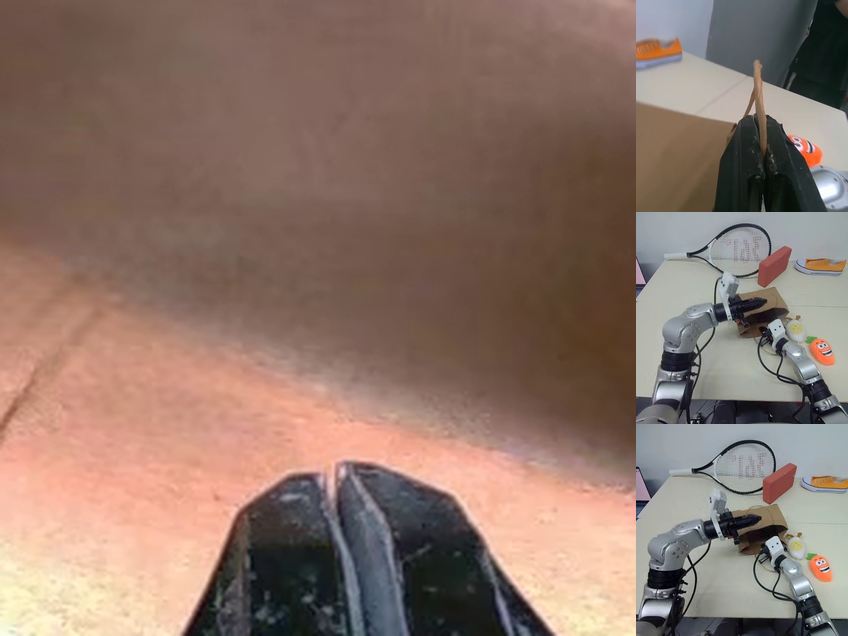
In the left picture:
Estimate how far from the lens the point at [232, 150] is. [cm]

The camera is 20.9cm from the point at [232, 150].

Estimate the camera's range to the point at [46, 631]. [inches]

Estimated at 4.7in.

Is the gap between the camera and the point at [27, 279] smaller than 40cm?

yes

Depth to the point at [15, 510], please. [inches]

Somewhere near 5.2in.

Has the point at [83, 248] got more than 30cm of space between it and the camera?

no

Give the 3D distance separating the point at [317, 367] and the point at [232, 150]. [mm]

Around 61mm.

